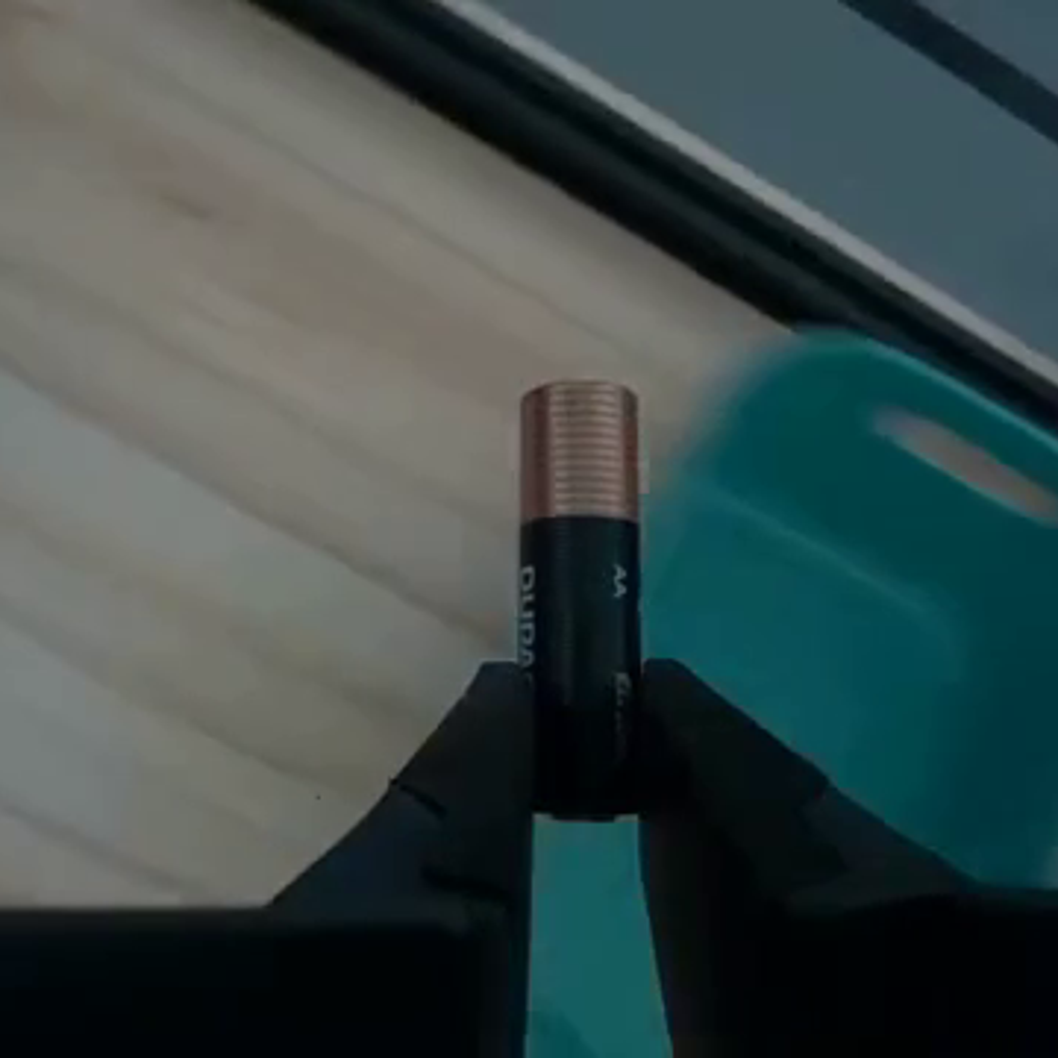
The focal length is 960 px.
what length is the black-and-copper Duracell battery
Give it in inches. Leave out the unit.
1.9
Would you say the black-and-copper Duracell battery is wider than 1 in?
no
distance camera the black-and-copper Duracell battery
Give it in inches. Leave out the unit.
4.0
